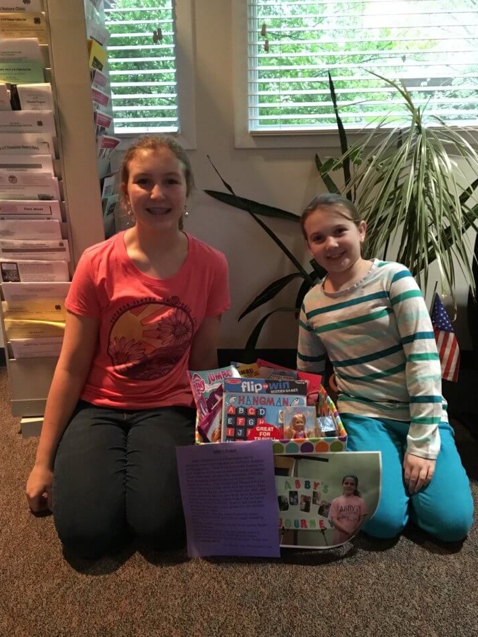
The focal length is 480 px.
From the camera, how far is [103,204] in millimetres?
1422

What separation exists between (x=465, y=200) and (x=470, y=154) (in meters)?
0.27

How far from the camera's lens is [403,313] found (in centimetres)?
112

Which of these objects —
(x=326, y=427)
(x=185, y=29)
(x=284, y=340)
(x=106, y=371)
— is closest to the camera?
(x=326, y=427)

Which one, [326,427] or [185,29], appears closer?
[326,427]

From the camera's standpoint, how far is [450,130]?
1398 millimetres

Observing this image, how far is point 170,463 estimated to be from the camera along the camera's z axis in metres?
1.13

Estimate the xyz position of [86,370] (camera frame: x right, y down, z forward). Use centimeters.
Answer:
(-39, 13, 124)

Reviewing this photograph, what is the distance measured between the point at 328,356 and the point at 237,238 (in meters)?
0.66

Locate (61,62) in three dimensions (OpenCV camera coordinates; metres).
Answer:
(-0.46, -0.66, 1.25)

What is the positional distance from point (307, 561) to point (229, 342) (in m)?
1.04

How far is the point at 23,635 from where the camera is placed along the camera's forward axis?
903 mm

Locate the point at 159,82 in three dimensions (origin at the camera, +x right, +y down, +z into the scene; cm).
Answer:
(-28, -84, 171)

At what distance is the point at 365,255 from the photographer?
1425 mm

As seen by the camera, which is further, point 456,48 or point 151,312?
point 456,48

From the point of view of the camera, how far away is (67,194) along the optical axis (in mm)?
1353

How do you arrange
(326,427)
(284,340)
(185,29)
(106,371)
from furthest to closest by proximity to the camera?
(284,340) → (185,29) → (106,371) → (326,427)

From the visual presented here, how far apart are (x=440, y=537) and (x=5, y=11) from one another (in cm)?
166

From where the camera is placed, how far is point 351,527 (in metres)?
1.03

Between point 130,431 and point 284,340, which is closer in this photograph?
point 130,431

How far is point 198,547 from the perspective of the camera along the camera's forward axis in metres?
1.07

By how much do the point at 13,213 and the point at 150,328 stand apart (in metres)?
0.54

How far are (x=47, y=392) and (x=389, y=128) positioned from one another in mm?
1456
